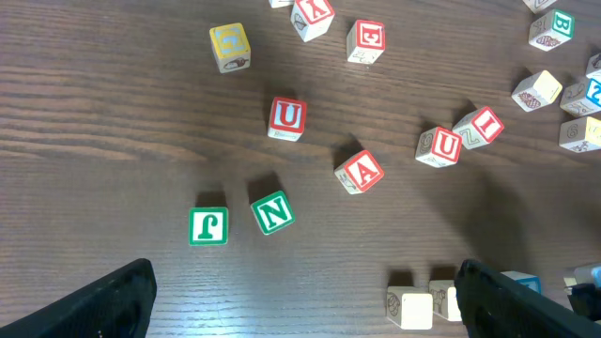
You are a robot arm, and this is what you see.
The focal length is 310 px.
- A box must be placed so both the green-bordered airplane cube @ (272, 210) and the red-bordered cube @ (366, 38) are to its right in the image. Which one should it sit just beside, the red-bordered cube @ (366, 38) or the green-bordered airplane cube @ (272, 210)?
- The green-bordered airplane cube.
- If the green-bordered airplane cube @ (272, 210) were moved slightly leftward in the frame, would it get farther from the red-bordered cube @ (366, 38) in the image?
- Yes.
